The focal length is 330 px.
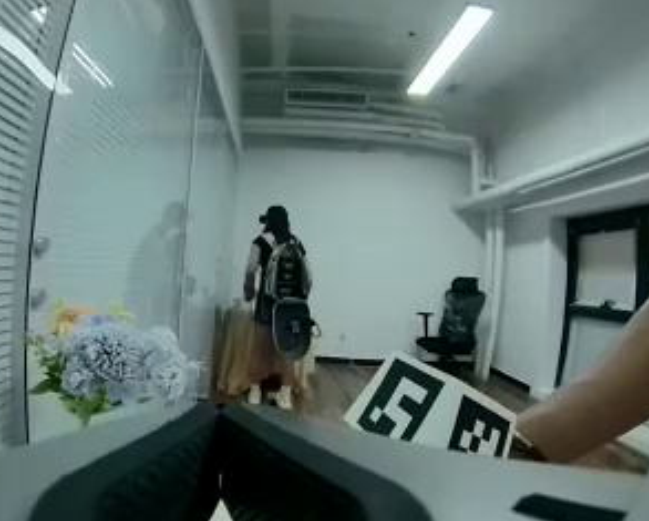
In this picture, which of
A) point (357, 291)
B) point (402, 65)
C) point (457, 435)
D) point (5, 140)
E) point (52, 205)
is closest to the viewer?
point (457, 435)

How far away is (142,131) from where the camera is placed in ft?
3.010

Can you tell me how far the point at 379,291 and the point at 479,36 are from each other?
2750mm

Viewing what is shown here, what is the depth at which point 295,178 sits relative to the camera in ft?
12.697

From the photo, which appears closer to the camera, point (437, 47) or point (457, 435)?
point (457, 435)

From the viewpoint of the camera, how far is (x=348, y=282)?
154.86 inches

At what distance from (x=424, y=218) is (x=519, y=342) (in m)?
1.729

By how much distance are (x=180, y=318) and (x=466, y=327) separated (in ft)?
11.025

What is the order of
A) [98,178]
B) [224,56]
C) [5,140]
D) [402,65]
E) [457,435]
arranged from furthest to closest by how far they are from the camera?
[402,65], [224,56], [98,178], [5,140], [457,435]

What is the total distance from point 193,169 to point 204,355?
140.8cm

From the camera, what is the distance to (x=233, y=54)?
2.543m

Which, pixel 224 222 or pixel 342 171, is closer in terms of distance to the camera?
pixel 224 222

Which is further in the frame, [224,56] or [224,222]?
[224,222]

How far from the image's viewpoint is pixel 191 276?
1.717 metres

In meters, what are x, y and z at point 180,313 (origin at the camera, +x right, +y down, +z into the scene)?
(-0.700, 0.276, 1.542)

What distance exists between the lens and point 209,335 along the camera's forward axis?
2.397m

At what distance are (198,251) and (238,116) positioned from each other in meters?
1.917

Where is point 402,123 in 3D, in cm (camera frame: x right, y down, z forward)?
(90.6, -149.2, 365.9)

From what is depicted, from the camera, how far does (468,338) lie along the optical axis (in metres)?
3.918

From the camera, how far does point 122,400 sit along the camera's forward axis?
0.977 feet

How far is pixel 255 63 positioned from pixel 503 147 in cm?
291.6

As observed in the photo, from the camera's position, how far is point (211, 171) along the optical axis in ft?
6.901

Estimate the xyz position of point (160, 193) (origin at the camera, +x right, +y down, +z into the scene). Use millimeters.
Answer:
(-609, -255, 1138)
